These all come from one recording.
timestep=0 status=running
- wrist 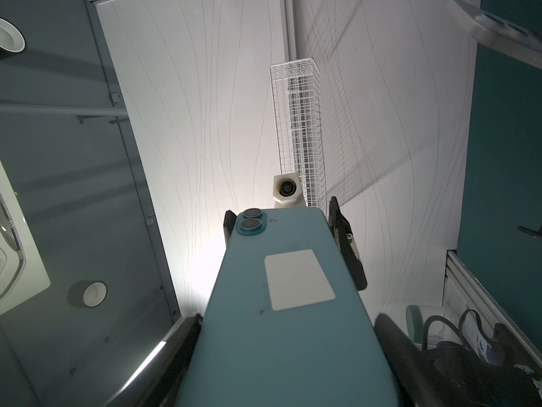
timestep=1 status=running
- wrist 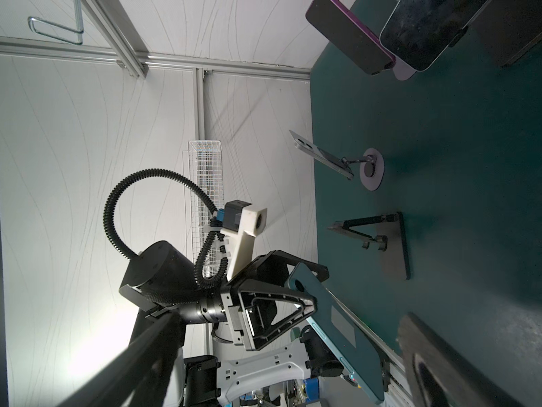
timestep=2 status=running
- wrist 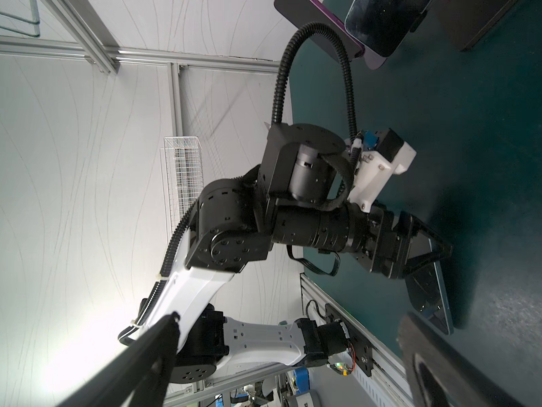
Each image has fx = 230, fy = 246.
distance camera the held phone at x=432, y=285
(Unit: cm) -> 27.4 cm
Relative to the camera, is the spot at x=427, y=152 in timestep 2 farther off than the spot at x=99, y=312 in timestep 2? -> nope
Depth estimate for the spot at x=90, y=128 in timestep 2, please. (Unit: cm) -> 73.5 cm
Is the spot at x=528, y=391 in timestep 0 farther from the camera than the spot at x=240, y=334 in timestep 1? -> yep
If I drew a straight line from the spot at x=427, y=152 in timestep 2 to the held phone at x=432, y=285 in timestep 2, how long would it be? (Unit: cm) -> 16.5 cm
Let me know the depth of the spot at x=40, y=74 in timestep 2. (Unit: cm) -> 71.2 cm
